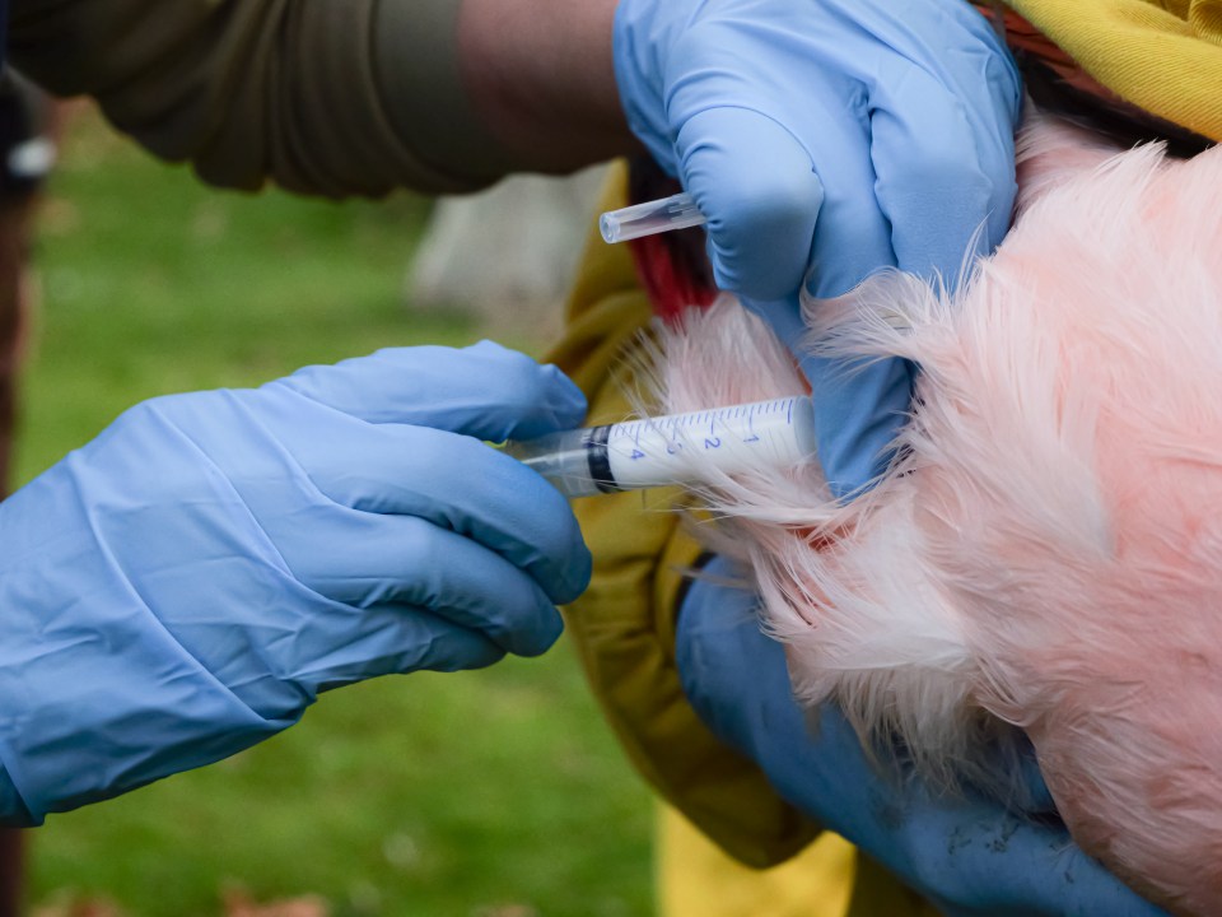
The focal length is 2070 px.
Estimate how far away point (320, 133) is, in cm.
60.3
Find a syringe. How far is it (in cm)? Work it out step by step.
Location: (674, 447)
Edge pixels: (516, 457), (814, 427)
Apparent size = √((814 - 516)² + (457 - 427)²) = 300 px
Actual size ≈ 6.7 cm
Distance from the camera = focal length × actual size / apparent size = 2070 × 6.7 / 300 = 46.2 cm
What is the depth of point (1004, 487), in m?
0.404
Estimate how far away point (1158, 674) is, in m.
0.395
